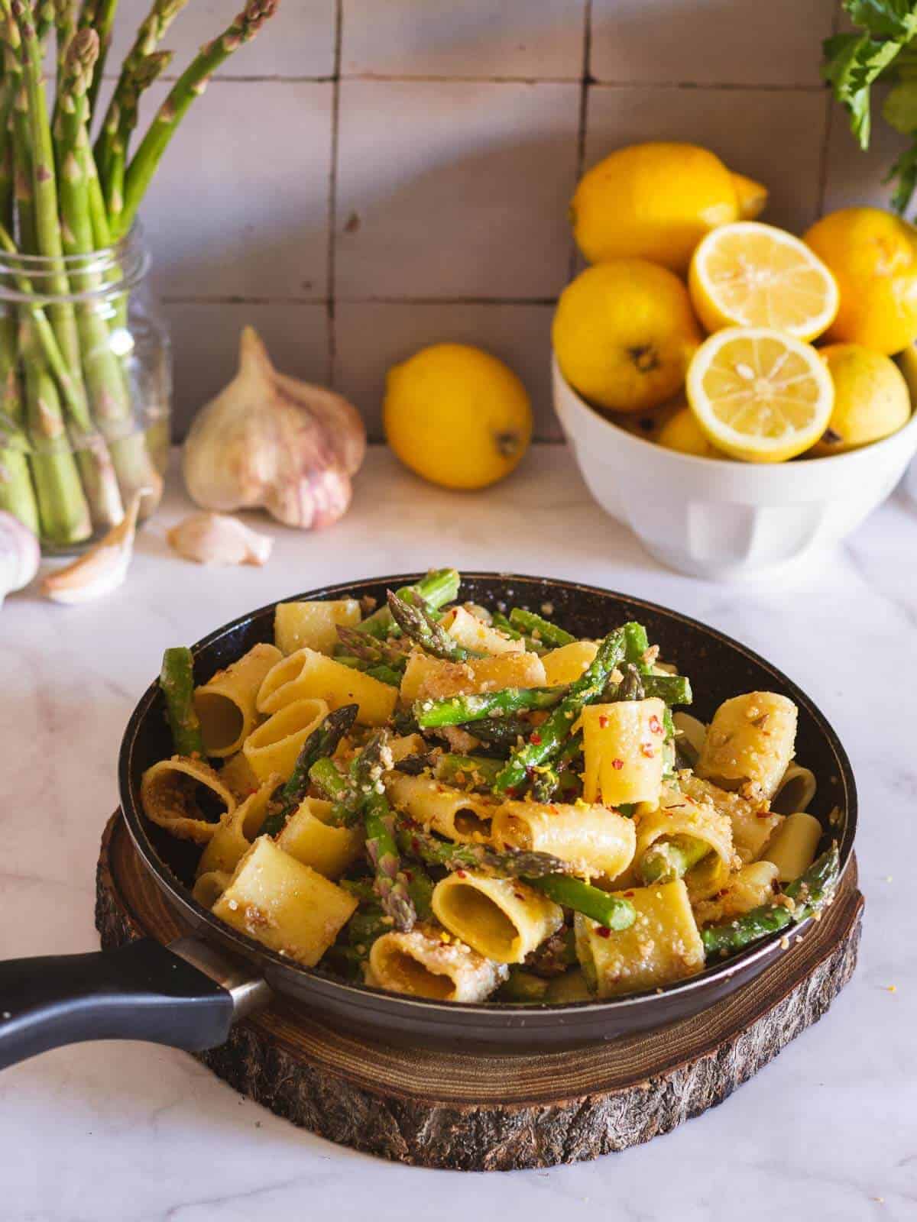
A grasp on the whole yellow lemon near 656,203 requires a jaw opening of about 0.055 m.
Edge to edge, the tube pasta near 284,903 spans 0.028 m.
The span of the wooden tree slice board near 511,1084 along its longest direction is 0.222 m.
